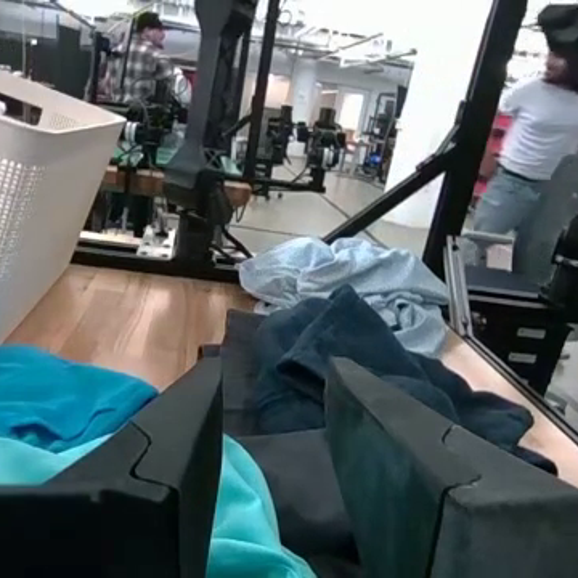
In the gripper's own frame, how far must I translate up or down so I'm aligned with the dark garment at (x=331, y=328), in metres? 0.11 metres down
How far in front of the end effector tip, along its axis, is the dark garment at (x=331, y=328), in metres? 0.27 metres
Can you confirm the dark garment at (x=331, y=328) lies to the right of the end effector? yes
